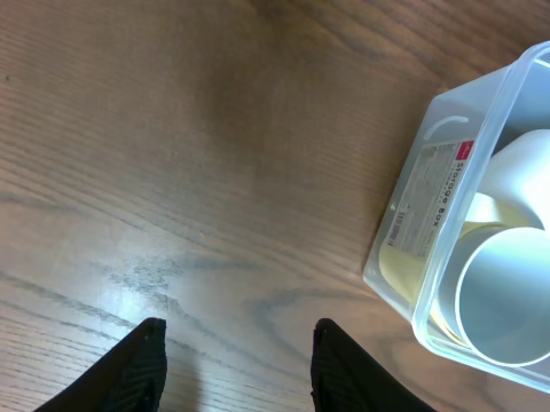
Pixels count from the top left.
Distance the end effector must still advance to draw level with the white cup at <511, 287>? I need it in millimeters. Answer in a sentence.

The approach-axis offset between the TCP and the white cup at <511, 287> is 105 mm.

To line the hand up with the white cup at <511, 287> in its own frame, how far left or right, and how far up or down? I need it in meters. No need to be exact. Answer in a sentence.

The in-plane displacement from the gripper axis to the white cup at <511, 287> amounts to 0.17 m to the right and 0.07 m down.

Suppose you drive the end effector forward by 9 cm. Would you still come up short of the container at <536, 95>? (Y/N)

Y

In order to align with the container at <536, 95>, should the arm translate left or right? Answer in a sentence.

Relative to the end effector, the container at <536, 95> falls on the right.

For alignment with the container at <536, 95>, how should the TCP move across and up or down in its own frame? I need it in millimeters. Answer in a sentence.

The alignment correction needed for the container at <536, 95> in the tool frame is 190 mm to the right and 35 mm up.

